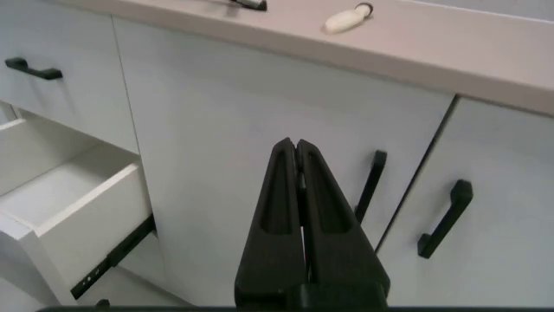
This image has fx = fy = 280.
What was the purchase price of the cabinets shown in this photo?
The price of the cabinets cannot be determined from the photo.
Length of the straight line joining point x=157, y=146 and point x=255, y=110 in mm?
205 millimeters
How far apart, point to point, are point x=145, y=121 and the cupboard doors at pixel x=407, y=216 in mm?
397 millimeters
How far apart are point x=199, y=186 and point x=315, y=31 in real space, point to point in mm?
310 millimeters
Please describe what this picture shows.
The picture shows a dark gripper in front of white cabinets with black handles, with an open drawer at the left and a pale countertop above on which a small whitish object rests.
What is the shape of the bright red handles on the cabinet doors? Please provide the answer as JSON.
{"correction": "The handles on the cabinet doors are black, not bright red.", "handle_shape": "bar"}
